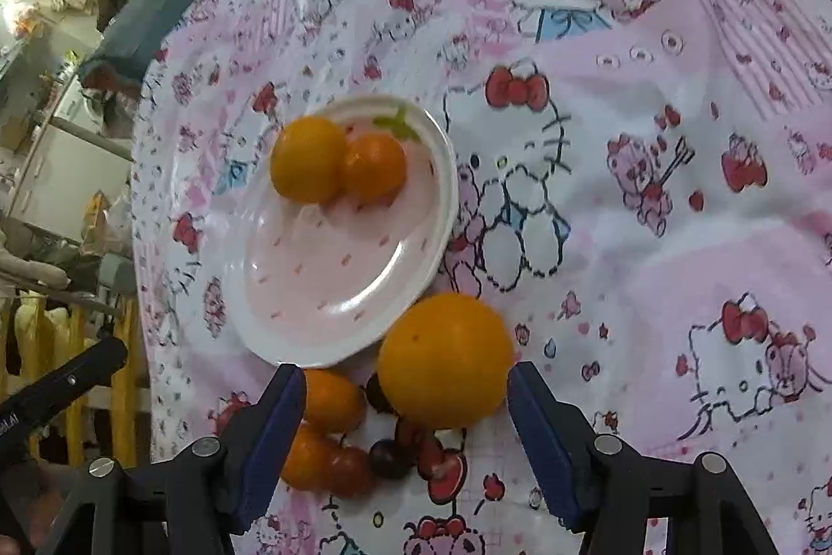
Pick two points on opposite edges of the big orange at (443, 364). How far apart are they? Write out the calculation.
Physical span ≈ 6.3 cm
Edge pixels: (427, 429), (462, 294)
Apparent span = sqrt((462 - 427)^2 + (429 - 294)^2) = 139 px
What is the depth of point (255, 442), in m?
0.077
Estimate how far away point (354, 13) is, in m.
0.315
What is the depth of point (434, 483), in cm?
18.0
